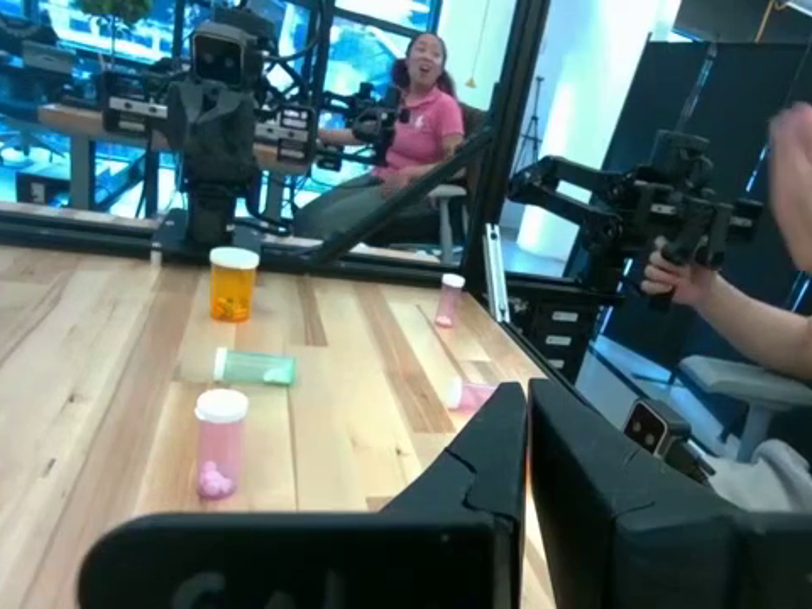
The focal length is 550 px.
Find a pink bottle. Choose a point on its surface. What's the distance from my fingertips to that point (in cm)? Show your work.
Where the fingertips would meet: pixel (523, 405), depth ≈ 11.0 cm
Pink bottle: pixel (220, 403), depth ≈ 31.6 cm
Ahead = object depth - fingertip depth = 31.6 - 11.0 = 20.6 cm
Right of the fingertips ≈ -15.6 cm
Down from the fingertips ≈ 3.5 cm
Distance = √(ahead² + right² + down²) = √(20.6² + (-15.6)² + 3.5²) = 26.1 cm
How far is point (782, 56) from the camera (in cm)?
248.9
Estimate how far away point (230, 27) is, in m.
0.516
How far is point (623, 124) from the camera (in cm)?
341.4
